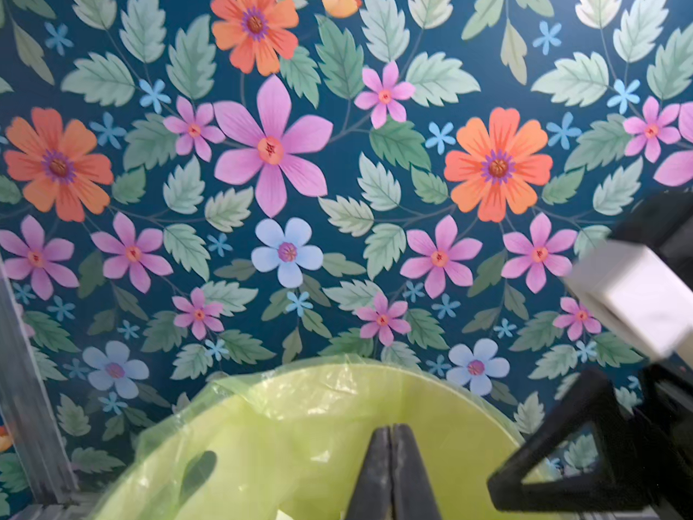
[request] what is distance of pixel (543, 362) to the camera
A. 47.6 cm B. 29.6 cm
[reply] A.
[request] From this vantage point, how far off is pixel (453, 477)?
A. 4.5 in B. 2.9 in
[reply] B.
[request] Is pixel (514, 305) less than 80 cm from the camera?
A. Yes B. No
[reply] A.
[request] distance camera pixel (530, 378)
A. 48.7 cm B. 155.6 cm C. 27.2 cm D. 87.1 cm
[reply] A.
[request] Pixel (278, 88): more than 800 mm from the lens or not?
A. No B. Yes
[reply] A.
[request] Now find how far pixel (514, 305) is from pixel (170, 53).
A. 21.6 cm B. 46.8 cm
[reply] B.
